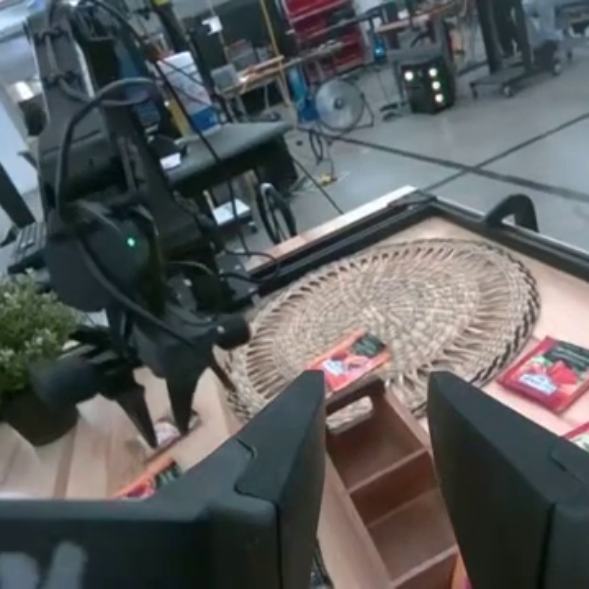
How far does the red strawberry sachet at column 558, row 368 sit from the gripper fingertips?
a: 197 millimetres b: 398 millimetres
b
